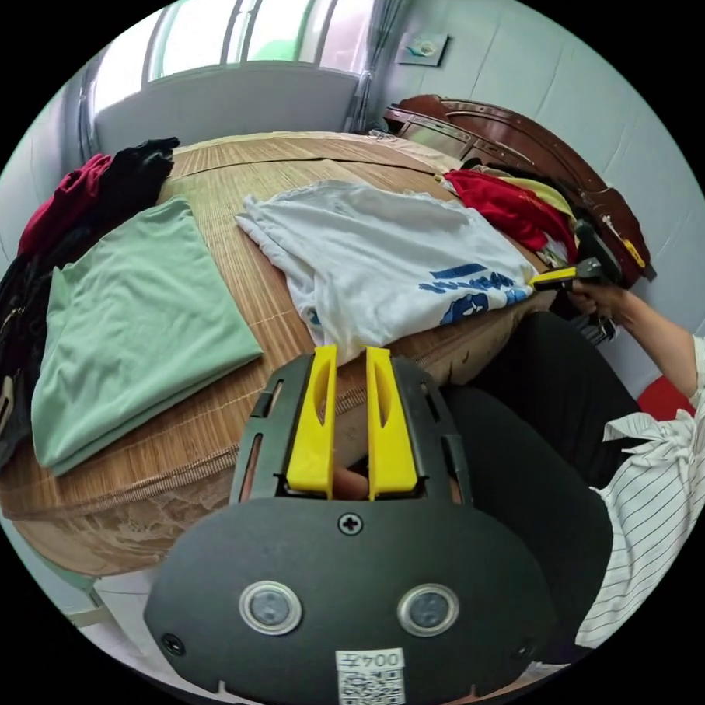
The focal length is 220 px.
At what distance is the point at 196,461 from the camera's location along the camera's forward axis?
0.492 feet

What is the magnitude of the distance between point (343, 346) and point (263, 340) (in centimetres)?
8.8

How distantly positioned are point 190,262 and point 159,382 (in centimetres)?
20.0

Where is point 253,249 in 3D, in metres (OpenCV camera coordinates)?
(-0.155, -0.162, 0.301)

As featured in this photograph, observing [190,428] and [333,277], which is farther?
[333,277]

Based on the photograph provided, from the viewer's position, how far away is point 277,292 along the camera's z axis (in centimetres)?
26.2

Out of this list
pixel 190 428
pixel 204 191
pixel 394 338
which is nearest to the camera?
pixel 190 428

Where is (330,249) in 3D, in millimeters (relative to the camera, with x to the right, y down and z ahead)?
(-30, -141, 282)

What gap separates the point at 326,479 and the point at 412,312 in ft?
0.702

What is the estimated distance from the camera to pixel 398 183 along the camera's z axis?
25.30 inches

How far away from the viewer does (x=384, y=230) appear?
1.214 ft

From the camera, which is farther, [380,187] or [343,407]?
[380,187]

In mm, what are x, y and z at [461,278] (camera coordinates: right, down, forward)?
(191, -129, 345)

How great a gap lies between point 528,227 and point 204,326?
102.5 centimetres

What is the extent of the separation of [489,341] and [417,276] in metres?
0.178

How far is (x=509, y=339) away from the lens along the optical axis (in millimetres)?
429

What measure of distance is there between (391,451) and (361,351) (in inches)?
6.00

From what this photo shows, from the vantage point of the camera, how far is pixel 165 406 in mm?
160

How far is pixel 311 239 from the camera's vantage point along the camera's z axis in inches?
11.25

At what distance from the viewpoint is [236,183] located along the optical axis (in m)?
0.444

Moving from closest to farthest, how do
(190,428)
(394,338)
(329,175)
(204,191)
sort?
1. (190,428)
2. (394,338)
3. (204,191)
4. (329,175)

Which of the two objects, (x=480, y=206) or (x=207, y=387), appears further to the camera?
(x=480, y=206)

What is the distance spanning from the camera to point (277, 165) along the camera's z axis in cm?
56.0
